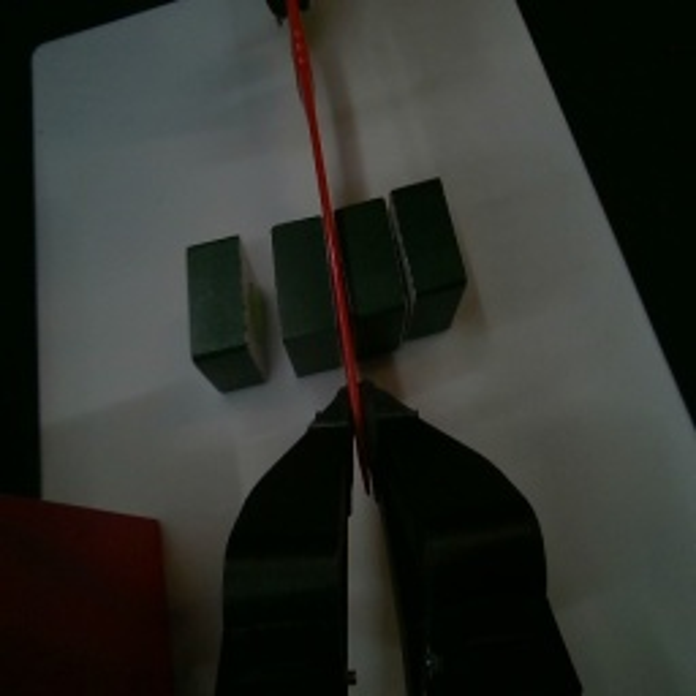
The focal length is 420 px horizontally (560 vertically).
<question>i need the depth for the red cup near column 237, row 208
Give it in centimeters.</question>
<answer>no red cup in this image</answer>
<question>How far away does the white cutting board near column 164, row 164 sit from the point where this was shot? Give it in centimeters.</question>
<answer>22.1</answer>
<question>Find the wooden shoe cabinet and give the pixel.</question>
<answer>no wooden shoe cabinet in view</answer>
